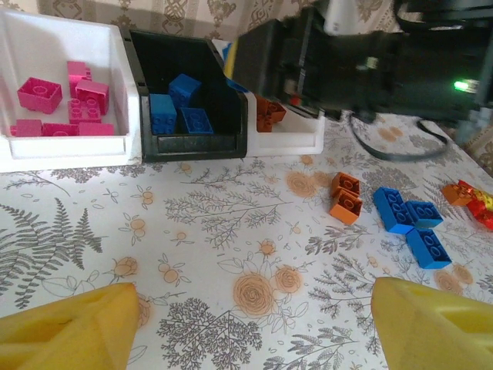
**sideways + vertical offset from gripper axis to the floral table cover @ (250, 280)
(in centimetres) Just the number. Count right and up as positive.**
(-0.1, -13.6)

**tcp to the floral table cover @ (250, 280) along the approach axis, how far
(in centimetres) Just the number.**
14.9

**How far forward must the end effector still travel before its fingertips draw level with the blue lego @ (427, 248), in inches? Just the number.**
8.9

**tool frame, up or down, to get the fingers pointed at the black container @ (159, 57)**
up

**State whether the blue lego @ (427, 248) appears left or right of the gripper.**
right

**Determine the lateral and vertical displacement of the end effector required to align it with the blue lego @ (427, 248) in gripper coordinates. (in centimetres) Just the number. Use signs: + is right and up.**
(21.6, -15.8)

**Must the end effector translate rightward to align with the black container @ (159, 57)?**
no

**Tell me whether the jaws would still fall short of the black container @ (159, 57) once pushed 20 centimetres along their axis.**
yes

